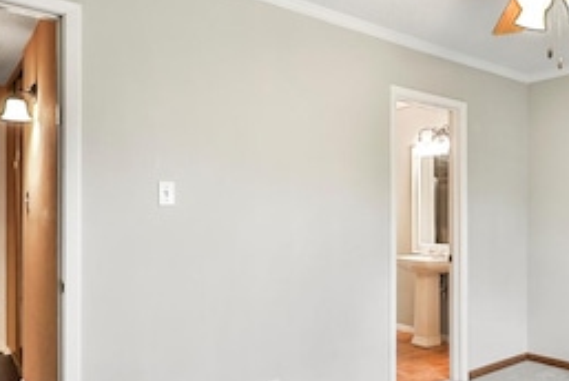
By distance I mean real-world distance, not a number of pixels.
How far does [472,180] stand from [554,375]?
166 cm

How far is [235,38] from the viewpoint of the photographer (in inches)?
122

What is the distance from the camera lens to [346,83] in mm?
3471

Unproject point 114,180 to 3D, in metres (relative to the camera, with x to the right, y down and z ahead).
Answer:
(-0.70, -0.04, 2.79)

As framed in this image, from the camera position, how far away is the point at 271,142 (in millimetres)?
3198

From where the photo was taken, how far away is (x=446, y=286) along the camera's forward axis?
516cm

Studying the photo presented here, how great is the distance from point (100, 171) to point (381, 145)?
165 cm

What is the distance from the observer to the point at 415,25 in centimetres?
347

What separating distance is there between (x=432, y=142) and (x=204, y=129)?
301cm

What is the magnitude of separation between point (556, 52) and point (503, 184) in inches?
44.1

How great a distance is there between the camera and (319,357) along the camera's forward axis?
331cm

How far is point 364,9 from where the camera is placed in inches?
131

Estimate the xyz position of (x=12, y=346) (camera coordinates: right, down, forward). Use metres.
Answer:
(-2.27, 1.41, 5.68)

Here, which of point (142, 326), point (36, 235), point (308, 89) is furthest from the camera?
point (36, 235)

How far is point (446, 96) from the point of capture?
12.9ft

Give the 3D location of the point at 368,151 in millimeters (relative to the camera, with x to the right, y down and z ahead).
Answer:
(570, -245, 3542)

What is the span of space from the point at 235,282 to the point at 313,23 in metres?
1.55

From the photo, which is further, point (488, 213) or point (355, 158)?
point (488, 213)

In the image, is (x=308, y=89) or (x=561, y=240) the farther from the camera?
(x=561, y=240)

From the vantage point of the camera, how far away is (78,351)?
268 centimetres

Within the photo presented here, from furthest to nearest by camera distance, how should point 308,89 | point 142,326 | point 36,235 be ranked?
point 36,235 → point 308,89 → point 142,326

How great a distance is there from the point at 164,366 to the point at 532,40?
9.95 feet
